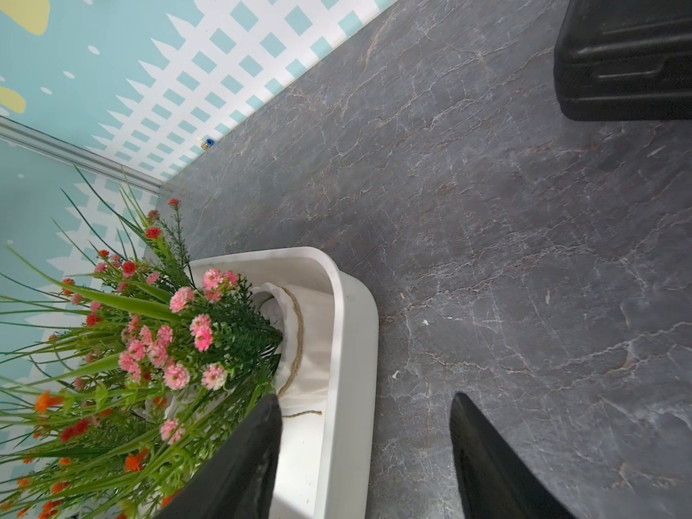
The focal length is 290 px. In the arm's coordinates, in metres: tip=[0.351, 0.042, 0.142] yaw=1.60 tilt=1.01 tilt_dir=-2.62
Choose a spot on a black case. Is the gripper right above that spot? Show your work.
Black case: at (657, 58)
Spot straight below the gripper: (485, 397)
Error right in the picture ≈ 0.115 m
Error up in the picture ≈ 0.142 m
Picture right, in the arm's axes = (cos(yaw), sin(yaw)) = (cos(1.60), sin(1.60)) = (-0.029, 1.000)
Picture up, in the arm's axes = (-sin(yaw), cos(yaw)) = (-1.000, -0.029)
Move = error right × picture right + error up × picture up = 0.115 × (-0.029, 1.000) + 0.142 × (-1.000, -0.029) = (-0.145, 0.111) m
New position = tip + move = (0.351, 0.042) + (-0.145, 0.111) = (0.206, 0.153) m
Distance to move = √((-0.145)² + 0.111²) = 0.183 m
Lined up (within 0.02 m)? 0.183 ≥ 0.02, so no
